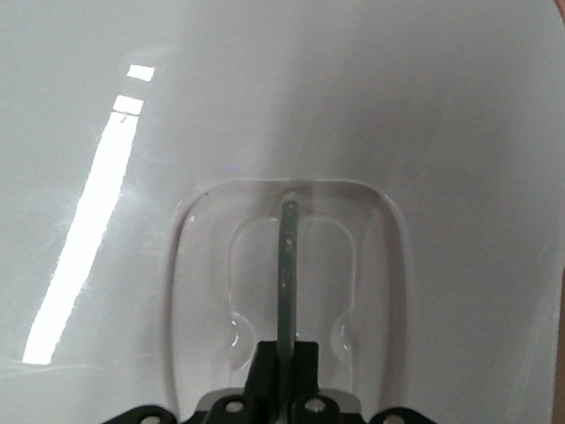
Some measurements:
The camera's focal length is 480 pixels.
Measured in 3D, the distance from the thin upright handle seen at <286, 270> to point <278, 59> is 7.8cm.
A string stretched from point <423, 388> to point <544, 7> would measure 15.9cm.
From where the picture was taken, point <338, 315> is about 20.3cm away.
